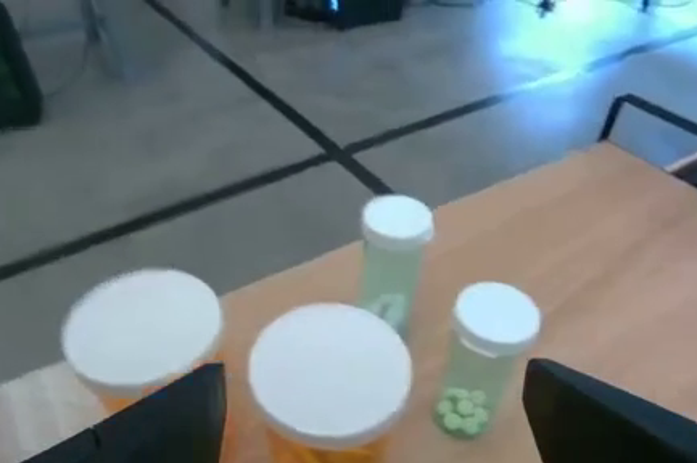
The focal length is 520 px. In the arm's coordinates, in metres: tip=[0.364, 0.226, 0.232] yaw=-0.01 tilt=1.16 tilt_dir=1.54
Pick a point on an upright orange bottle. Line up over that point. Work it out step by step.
Upright orange bottle: at (325, 413)
Spot straight below the gripper: (362, 459)
Error right in the image: about -0.010 m
Error up in the image: about 0.009 m
Image right, in the arm's axes = (cos(yaw), sin(yaw)) = (cos(-0.01), sin(-0.01)) = (1.000, -0.010)
Image up, in the arm's axes = (-sin(yaw), cos(yaw)) = (0.010, 1.000)
Move = error right * image right + error up * image up = -0.010 * (1.000, -0.010) + 0.009 * (0.010, 1.000) = (-0.010, 0.009) m
New position = tip + move = (0.364, 0.226) + (-0.010, 0.009) = (0.354, 0.235) m
Distance to move = sqrt((-0.010)^2 + 0.009^2) = 0.013 m
Lined up already (within 0.02 m)? 0.013 < 0.02, so yes
